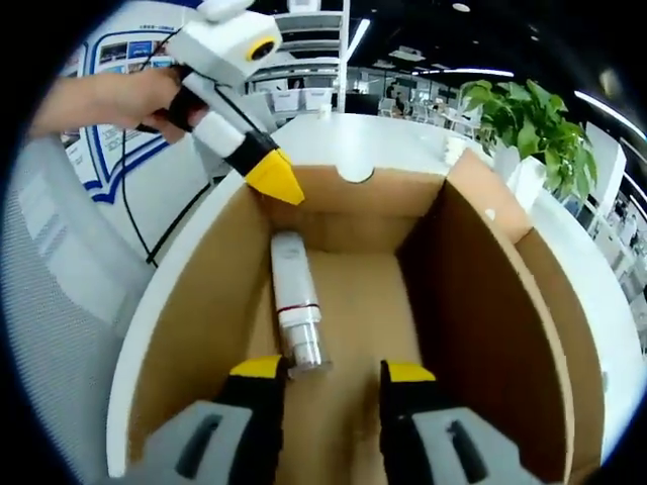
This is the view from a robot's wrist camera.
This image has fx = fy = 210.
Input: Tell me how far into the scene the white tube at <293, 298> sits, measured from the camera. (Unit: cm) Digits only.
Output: 13.6
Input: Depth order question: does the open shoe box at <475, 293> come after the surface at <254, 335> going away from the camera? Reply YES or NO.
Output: NO
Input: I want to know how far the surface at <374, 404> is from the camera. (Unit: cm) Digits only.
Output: 11.2
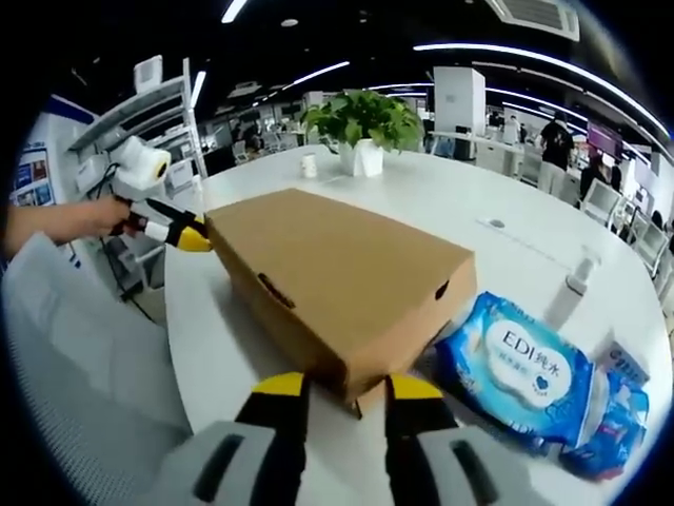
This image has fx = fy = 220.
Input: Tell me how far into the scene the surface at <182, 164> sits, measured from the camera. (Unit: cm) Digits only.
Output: 148.6
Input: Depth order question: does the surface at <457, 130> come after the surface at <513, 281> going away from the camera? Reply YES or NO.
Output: YES
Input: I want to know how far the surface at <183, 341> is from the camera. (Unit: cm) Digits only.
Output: 23.0
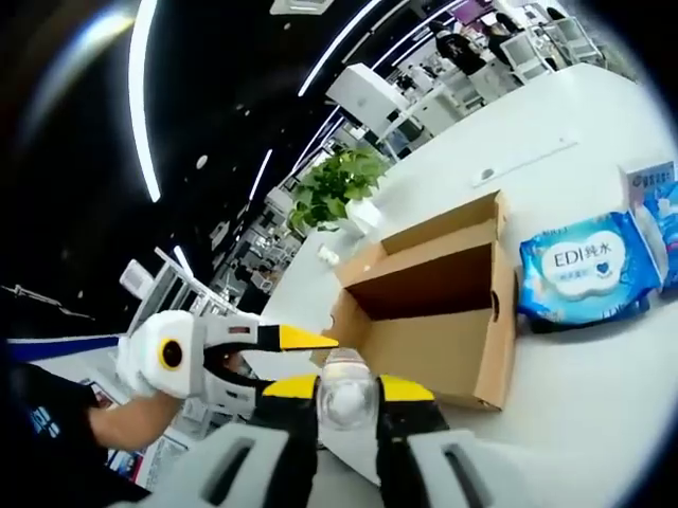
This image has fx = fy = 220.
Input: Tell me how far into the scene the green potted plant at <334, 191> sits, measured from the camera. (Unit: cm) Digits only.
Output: 67.0
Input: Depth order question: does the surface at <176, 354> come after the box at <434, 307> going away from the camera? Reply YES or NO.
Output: NO
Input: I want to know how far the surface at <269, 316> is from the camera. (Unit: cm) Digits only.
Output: 126.8
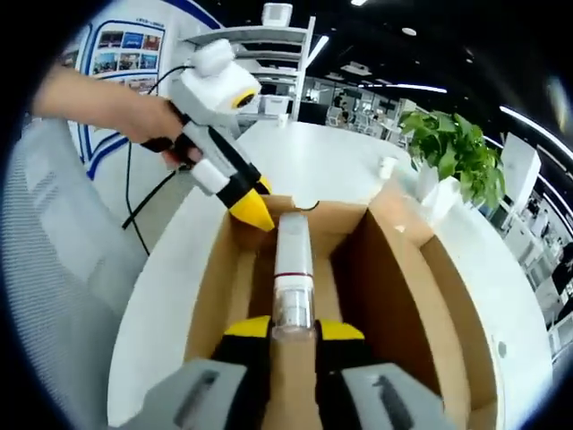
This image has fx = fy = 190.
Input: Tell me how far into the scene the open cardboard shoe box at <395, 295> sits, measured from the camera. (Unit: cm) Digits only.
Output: 14.1
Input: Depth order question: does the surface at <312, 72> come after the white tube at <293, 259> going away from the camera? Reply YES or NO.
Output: YES
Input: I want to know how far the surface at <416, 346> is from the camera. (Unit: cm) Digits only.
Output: 10.0
